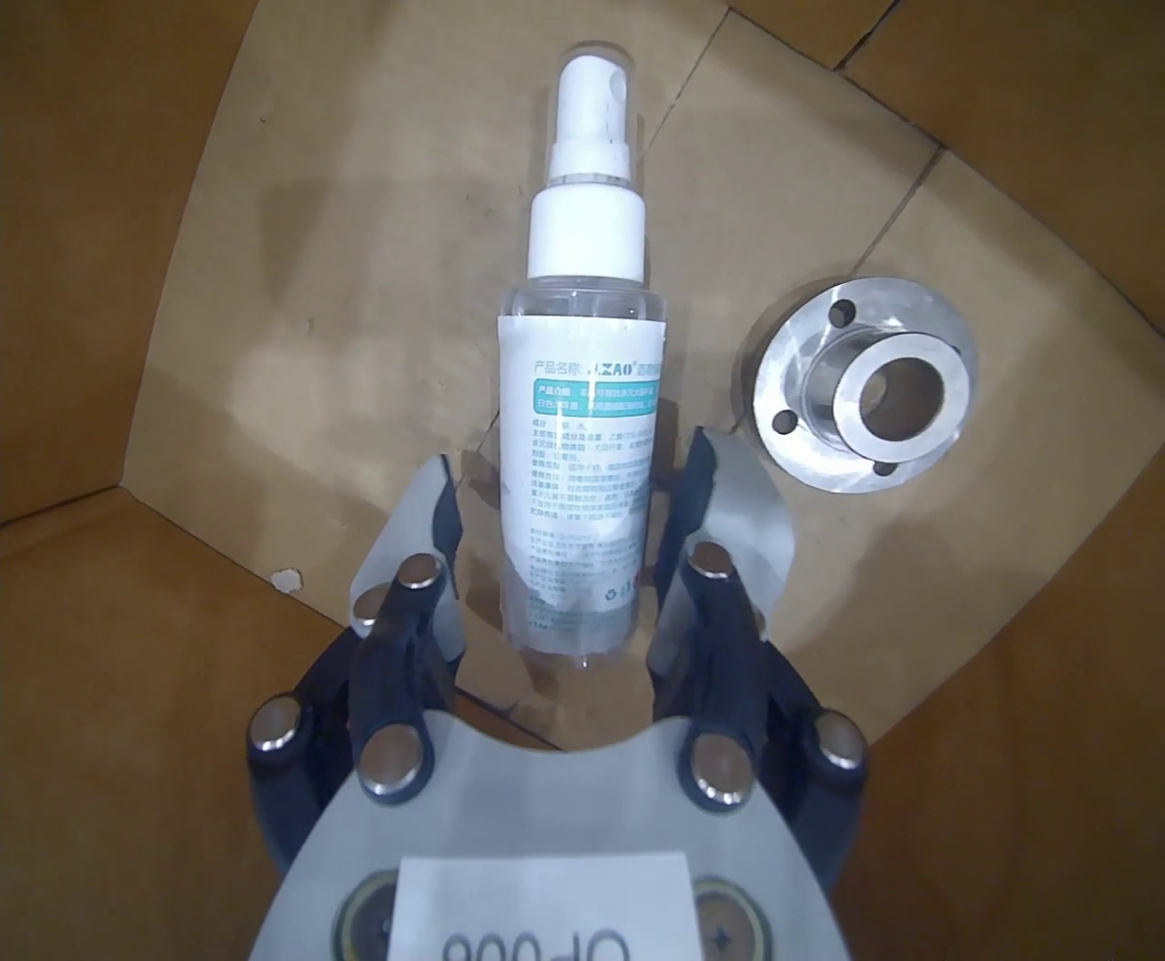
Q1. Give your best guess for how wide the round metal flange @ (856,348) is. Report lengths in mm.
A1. 59

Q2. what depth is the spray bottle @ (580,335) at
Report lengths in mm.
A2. 88

